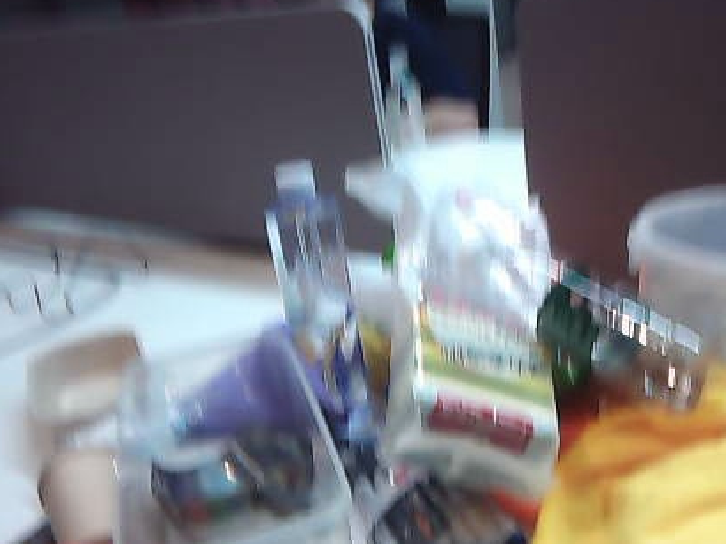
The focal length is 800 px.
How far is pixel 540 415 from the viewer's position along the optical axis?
52.6cm

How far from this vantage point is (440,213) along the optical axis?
0.672 metres

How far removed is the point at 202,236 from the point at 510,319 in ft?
2.555

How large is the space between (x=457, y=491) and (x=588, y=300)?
167 mm

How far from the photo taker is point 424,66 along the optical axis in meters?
1.755

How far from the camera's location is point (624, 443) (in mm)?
542

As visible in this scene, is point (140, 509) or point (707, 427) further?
point (140, 509)

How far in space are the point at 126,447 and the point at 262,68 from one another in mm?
559

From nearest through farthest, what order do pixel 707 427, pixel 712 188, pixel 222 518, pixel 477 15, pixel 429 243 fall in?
pixel 707 427
pixel 222 518
pixel 429 243
pixel 712 188
pixel 477 15

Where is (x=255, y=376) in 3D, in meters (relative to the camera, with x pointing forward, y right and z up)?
(0.736, -0.097, -0.095)

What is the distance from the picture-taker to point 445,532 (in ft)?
1.822

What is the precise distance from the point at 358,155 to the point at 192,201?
1.190 ft

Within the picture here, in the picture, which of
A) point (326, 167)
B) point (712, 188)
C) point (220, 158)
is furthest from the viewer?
point (220, 158)

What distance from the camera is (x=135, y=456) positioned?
66.2 centimetres

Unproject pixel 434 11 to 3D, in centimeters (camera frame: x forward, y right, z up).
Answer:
(192.9, 17.1, 61.3)

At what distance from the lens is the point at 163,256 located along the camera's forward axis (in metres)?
1.353

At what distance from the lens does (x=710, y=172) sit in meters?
0.737

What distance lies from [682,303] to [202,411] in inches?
17.15

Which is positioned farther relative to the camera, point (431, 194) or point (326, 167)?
point (326, 167)

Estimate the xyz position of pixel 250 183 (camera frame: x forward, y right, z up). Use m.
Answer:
(1.147, -0.156, 0.123)

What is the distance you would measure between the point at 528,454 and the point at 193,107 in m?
0.807

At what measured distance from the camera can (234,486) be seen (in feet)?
1.914

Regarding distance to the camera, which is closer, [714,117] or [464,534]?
[464,534]
